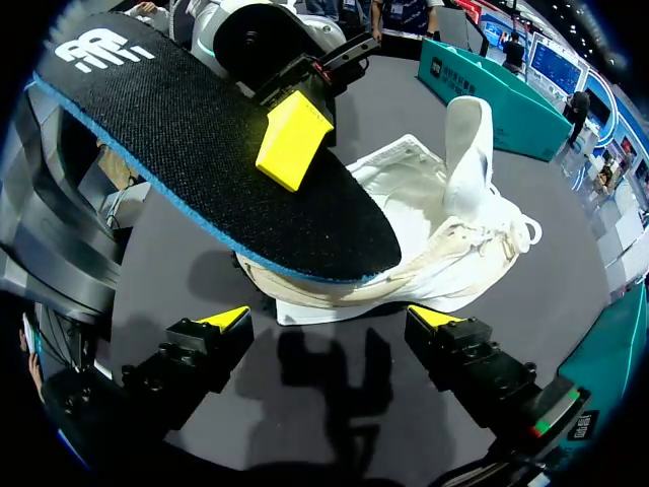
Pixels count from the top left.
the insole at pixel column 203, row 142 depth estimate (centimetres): 6
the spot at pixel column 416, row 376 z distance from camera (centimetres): 15
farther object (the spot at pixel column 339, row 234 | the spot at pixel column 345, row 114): spot at pixel column 345, row 114
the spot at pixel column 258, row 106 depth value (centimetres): 8
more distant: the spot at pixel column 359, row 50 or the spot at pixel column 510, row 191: spot at pixel column 510, row 191
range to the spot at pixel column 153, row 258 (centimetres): 21
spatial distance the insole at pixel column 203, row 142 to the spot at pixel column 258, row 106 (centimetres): 4
